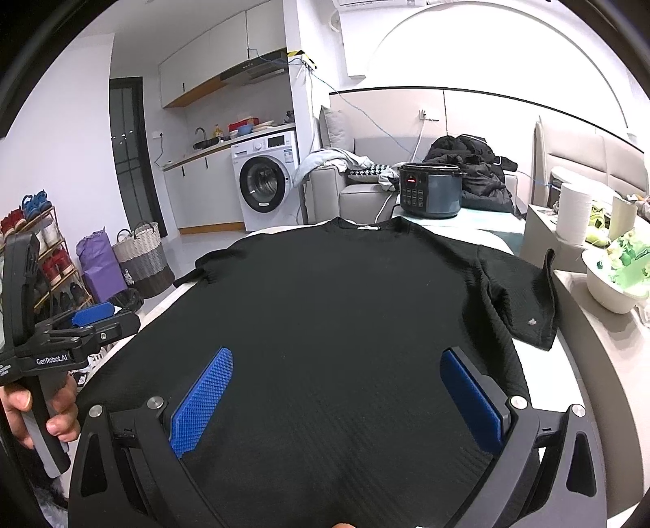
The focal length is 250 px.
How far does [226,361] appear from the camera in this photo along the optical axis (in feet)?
0.349

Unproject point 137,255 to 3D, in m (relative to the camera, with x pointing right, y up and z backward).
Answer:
(-1.398, 0.176, -1.362)

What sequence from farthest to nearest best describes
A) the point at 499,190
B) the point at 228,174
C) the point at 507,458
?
the point at 228,174, the point at 499,190, the point at 507,458

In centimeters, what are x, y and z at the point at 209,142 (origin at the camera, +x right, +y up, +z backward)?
(-150.0, 164.8, -238.2)

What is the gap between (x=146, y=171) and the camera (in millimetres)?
2371

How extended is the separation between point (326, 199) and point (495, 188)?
1220 mm

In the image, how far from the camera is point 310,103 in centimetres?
180.2

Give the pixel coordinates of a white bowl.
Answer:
(611,287)

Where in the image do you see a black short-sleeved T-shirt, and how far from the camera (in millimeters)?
(345, 304), 345 millimeters

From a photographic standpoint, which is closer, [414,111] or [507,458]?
[507,458]

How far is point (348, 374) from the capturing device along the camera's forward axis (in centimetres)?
23.8

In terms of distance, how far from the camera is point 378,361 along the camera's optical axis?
24.8cm

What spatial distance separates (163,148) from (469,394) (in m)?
3.916

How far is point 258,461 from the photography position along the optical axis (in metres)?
0.157

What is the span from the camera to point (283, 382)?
233 millimetres

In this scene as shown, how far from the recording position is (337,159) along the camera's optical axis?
1763 millimetres

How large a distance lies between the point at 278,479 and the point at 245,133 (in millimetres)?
2744

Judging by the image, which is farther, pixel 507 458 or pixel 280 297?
pixel 280 297

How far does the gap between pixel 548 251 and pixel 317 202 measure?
1.714 m
